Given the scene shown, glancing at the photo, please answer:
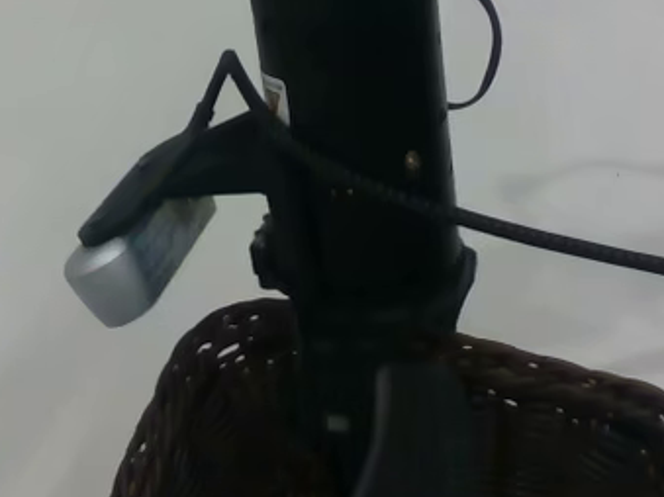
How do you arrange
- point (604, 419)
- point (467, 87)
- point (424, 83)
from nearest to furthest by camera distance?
point (424, 83)
point (604, 419)
point (467, 87)

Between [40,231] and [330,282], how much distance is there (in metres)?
0.34

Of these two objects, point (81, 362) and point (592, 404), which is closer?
point (592, 404)

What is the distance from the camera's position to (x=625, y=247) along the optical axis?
0.65 meters

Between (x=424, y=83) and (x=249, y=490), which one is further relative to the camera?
(x=249, y=490)

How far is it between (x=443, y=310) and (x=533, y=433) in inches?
3.45

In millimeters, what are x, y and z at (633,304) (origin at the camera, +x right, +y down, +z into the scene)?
(155, 28, 630)

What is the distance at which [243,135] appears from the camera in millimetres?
429

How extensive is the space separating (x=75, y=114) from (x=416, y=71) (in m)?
0.43

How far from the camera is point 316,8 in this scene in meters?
0.38

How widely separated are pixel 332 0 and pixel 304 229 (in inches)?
3.61

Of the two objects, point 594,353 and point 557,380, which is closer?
point 557,380

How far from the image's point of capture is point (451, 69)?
754 mm

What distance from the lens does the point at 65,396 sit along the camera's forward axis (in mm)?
653

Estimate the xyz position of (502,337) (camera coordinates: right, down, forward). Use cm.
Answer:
(8.8, 4.6, 63.0)

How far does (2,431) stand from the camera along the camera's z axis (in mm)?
645

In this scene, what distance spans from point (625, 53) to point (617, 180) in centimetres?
10.1

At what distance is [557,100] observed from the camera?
28.51 inches

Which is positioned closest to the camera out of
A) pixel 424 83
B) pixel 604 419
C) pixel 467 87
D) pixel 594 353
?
pixel 424 83

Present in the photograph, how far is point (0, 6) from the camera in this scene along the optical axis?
86.2 cm

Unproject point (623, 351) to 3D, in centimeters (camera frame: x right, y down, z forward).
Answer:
(14.6, 5.1, 61.4)

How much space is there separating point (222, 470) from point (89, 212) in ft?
0.82

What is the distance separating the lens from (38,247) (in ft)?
2.36
